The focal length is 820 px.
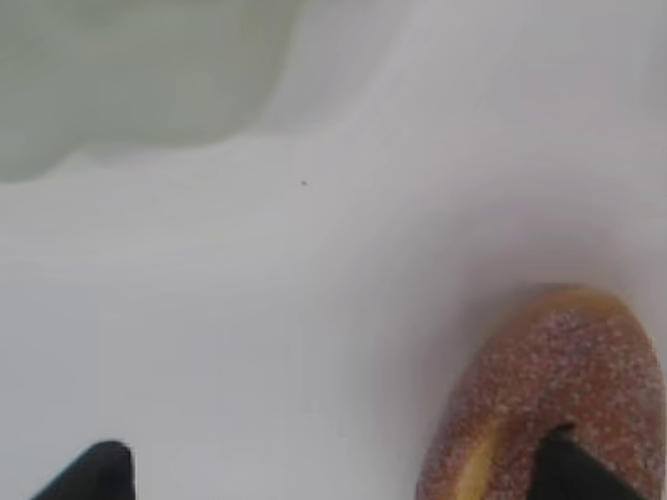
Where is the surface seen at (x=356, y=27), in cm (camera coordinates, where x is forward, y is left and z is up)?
(25.8, -0.7, 6.9)

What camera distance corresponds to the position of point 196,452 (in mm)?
294

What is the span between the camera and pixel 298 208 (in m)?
0.271

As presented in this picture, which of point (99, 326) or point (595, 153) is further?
point (99, 326)

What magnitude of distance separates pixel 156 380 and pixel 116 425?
0.025m

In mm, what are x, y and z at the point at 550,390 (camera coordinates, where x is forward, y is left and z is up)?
(211, -55, -36)

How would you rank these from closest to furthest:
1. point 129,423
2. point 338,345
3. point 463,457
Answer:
point 463,457 < point 338,345 < point 129,423

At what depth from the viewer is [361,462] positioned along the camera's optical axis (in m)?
0.280

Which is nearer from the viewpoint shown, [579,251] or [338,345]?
[579,251]

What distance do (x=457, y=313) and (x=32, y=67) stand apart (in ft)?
0.539

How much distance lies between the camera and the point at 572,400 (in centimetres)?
20.7

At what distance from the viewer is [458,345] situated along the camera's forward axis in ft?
0.871

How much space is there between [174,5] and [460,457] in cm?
16.4

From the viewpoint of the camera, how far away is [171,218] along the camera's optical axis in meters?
0.282

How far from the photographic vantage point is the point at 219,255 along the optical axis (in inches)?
11.02

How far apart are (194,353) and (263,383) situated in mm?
27

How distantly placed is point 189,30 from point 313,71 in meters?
0.043

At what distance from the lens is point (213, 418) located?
291 millimetres

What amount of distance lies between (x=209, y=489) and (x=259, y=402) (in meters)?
0.040

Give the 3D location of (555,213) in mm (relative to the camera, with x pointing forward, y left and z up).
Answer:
(252, -67, 11)

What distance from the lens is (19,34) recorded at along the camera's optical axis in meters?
0.265

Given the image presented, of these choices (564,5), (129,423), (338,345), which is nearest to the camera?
(564,5)

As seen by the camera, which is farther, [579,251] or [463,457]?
[579,251]
